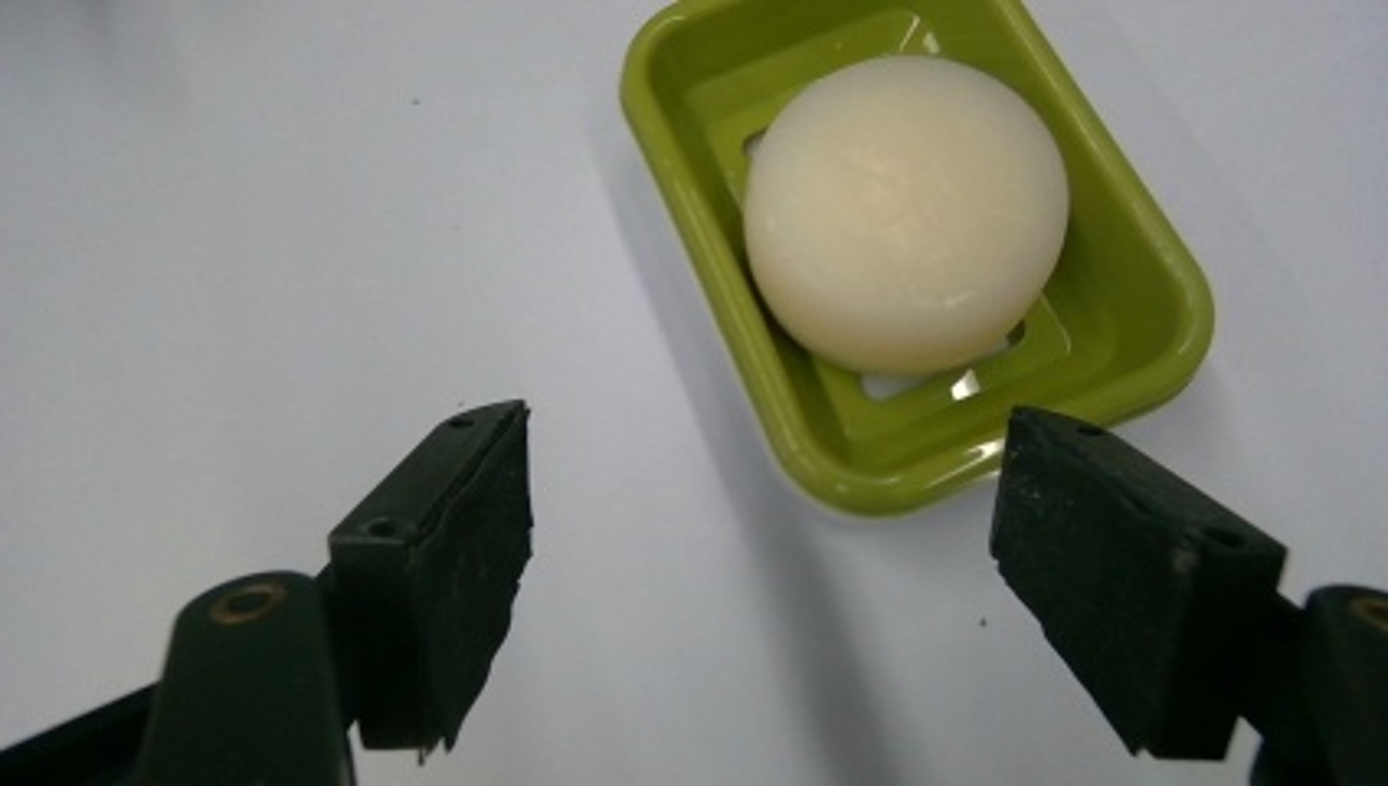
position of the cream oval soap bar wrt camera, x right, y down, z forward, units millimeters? (41, -39, 135)
